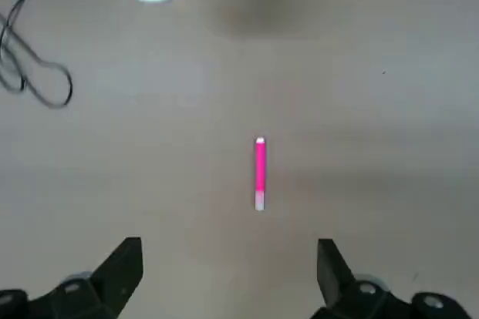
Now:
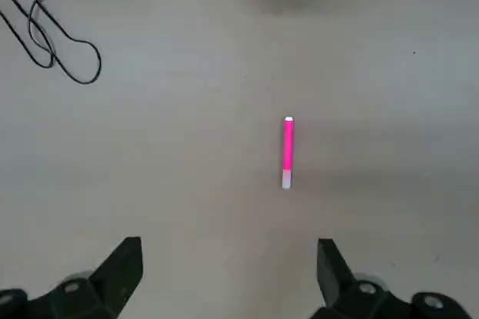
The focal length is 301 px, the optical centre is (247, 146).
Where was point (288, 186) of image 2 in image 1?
[261, 208]
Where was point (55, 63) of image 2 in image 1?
[25, 88]
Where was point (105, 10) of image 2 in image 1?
[75, 34]
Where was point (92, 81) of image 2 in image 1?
[63, 104]
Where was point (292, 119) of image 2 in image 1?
[264, 140]
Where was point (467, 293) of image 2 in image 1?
hidden
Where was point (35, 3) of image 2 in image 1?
[6, 27]
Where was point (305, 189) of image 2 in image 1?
[279, 209]
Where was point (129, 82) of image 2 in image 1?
[101, 105]
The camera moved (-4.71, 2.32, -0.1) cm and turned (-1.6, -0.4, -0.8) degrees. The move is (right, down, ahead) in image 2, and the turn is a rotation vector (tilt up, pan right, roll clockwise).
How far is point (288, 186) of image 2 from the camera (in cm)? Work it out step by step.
Match in image 1: (261, 208)
Lens distortion: small
Without the rotation = (261, 208) rotated by (1.6, 0.4, 0.8) degrees = (262, 200)
Disparity in x = 262 - 288 = -26 px
Pixels from centre = 262 - 247 = 15 px
Depth = (focal length * move right - pixels from centre * move ahead) / disparity = (301 * (-4.71) - 15 * (-0.1)) / (-26) = (-1417.71 - (-1.5)) / (-26) = -1416.21 / (-26) = 54.5 cm
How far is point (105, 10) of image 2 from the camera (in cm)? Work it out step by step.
Match in image 1: (75, 34)
Lens distortion: small
Without the rotation = (75, 34) rotated by (1.6, 0.4, 0.8) degrees = (78, 22)
Disparity in x = 78 - 105 = -27 px
Pixels from centre = 78 - 247 = -169 px
Depth = (focal length * move right - pixels from centre * move ahead) / disparity = (301 * (-4.71) - (-169) * (-0.1)) / (-27) = (-1417.71 - 16.9) / (-27) = -1434.61 / (-27) = 53.1 cm
